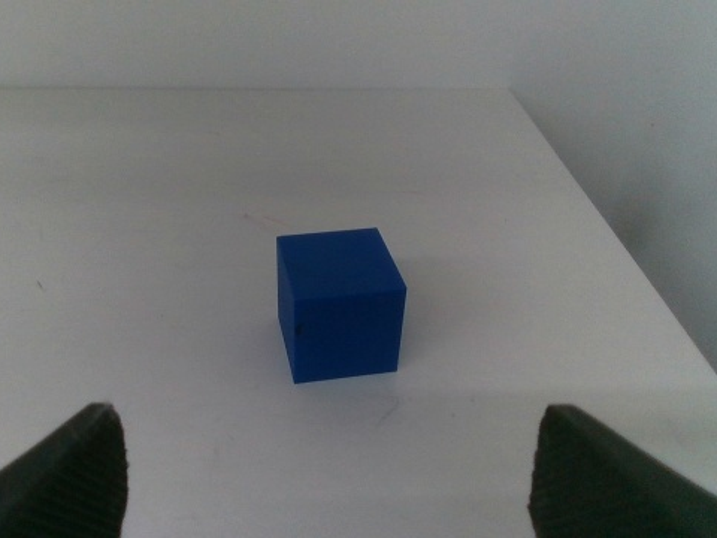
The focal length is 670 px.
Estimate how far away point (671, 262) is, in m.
0.582
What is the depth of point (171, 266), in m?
0.391
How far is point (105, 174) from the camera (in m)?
0.488
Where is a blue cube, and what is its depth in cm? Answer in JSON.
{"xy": [342, 289], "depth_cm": 28.8}
